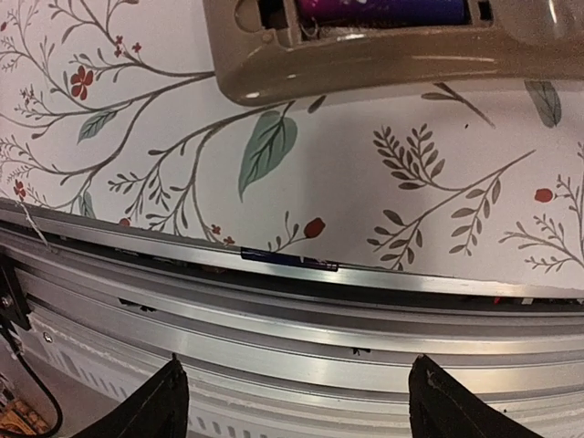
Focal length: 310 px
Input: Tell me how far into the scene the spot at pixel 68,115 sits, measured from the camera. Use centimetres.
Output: 11.5 centimeters
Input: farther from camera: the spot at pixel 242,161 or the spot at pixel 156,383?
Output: the spot at pixel 242,161
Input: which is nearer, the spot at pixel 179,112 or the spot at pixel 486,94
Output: the spot at pixel 486,94
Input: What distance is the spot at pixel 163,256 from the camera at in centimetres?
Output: 14.6 centimeters
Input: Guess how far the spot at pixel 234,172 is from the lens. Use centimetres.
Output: 10.9 centimeters
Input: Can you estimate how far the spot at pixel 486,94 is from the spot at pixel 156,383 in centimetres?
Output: 13.4 centimeters
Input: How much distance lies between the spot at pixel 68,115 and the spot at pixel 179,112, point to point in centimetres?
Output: 6.6 centimeters
